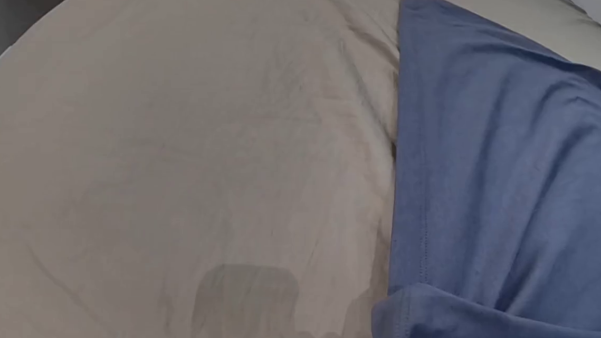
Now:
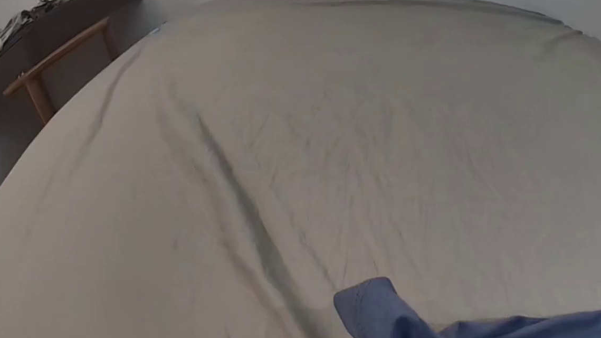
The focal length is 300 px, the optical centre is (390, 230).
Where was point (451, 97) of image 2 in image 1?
[496, 18]
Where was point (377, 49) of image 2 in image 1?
out of view
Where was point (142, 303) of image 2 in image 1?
[272, 46]
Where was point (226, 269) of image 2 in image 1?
[350, 42]
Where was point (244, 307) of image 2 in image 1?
[366, 61]
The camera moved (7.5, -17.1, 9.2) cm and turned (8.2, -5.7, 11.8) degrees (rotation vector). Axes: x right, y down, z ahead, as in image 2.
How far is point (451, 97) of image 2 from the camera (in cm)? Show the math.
In image 1: (496, 18)
Lens distortion: too large to triangulate
Depth ≈ 36.9 cm
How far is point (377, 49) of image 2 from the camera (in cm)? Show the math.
In image 1: out of view, so can't triangulate
Depth ≈ 44.9 cm
